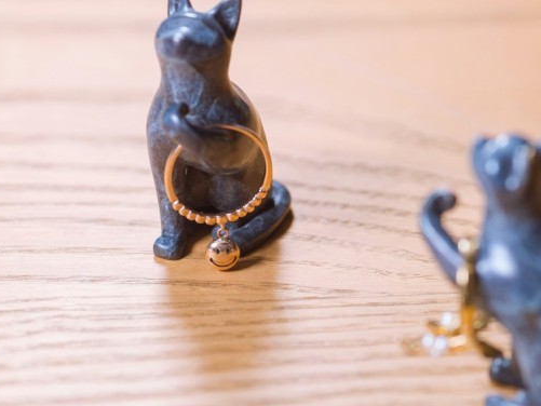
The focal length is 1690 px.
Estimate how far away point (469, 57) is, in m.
0.395
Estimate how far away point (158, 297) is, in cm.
31.1
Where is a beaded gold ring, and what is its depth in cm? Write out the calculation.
Location: (222, 242)
Endpoints: (212, 265), (231, 125)
Size in the image = sqrt((231 - 212)^2 + (265 - 125)^2) = 141 px
Real size ≈ 2.6 cm
Distance = focal length * real size / size in the image = 1690 * 2.6 / 141 = 31.2 cm
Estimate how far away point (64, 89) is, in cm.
38.3
